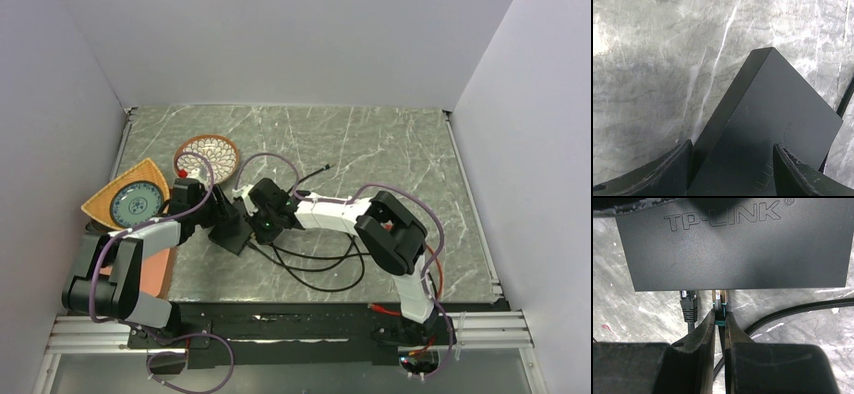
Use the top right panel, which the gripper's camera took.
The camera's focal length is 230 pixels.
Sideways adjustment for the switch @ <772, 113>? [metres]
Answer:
0.026 to the right
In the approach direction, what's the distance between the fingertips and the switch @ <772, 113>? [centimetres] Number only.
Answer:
2.2
